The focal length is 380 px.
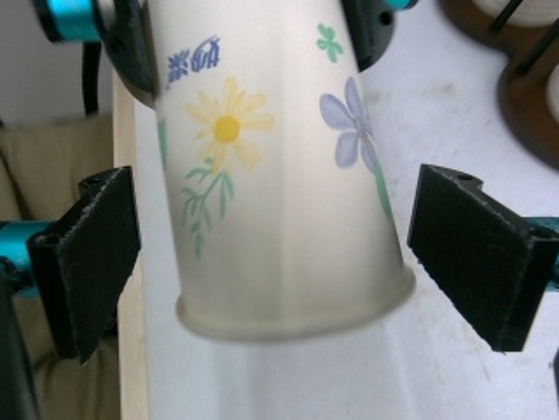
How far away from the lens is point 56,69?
1.089 m

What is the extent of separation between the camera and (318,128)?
0.084m

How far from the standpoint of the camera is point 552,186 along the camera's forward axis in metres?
0.241

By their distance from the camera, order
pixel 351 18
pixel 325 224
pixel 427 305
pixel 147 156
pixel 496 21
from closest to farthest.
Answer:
pixel 325 224 → pixel 351 18 → pixel 427 305 → pixel 147 156 → pixel 496 21

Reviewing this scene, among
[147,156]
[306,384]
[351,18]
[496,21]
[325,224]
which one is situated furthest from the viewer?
[496,21]

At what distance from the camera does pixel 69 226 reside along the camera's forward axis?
0.231 ft

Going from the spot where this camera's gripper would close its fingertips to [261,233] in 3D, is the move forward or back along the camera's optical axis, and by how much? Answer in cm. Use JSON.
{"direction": "back", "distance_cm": 3.2}

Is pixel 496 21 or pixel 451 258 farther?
pixel 496 21

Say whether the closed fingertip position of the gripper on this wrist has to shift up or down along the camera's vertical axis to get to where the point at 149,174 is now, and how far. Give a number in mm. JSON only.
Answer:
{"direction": "up", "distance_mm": 28}

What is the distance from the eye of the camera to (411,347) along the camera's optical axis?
197 mm

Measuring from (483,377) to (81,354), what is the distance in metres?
0.192

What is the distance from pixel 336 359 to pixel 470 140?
0.524 feet

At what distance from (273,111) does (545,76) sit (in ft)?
0.838

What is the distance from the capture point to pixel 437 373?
193mm

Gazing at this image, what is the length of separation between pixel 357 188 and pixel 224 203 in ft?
0.098

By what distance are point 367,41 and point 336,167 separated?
0.042 meters

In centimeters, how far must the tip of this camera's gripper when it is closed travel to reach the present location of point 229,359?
10.3

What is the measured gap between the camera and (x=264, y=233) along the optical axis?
8.1 cm

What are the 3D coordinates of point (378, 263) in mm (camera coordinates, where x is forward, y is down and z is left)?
(90, 12, -22)

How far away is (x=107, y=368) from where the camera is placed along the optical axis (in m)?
0.272

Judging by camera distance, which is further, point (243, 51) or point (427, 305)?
point (427, 305)

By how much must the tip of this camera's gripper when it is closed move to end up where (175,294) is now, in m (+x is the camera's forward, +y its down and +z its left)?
(0.084, 0.038, 0.053)

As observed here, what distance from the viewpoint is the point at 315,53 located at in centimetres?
8.8

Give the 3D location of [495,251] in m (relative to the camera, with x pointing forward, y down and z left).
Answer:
(0.079, 0.008, -0.043)

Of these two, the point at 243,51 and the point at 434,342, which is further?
the point at 434,342

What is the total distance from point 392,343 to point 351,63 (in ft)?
0.486

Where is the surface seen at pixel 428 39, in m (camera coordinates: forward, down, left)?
(0.282, -0.122, -0.106)
